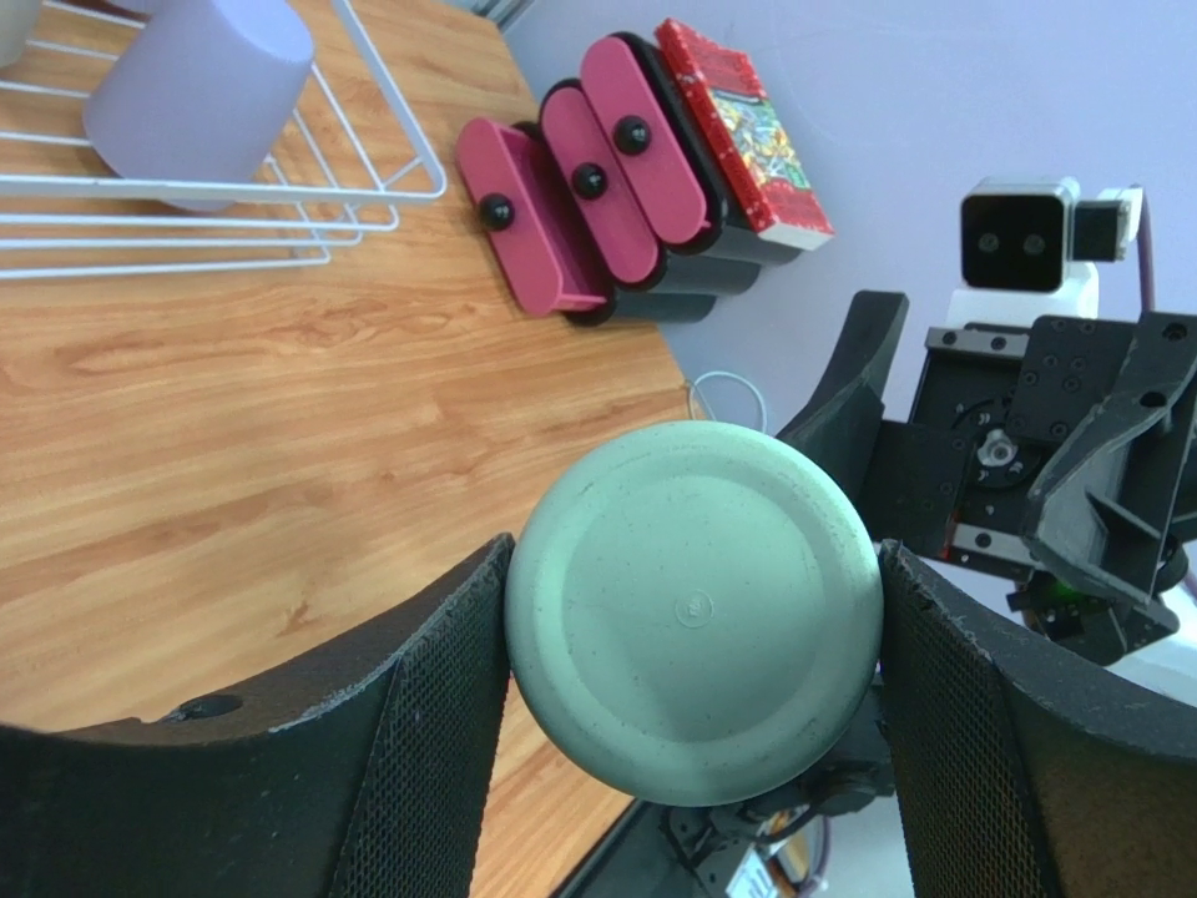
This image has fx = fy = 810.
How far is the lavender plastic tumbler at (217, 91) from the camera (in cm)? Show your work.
Actual span ≈ 10.0 cm
Opposite edges: (94, 91), (301, 91)
Apparent span = 301 - 94 = 207 px
Distance = focal length * actual span / apparent span = 810 * 10.0 / 207 = 39.1 cm
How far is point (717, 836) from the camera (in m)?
0.570
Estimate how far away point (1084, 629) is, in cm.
36.3
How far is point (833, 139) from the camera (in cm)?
77.4
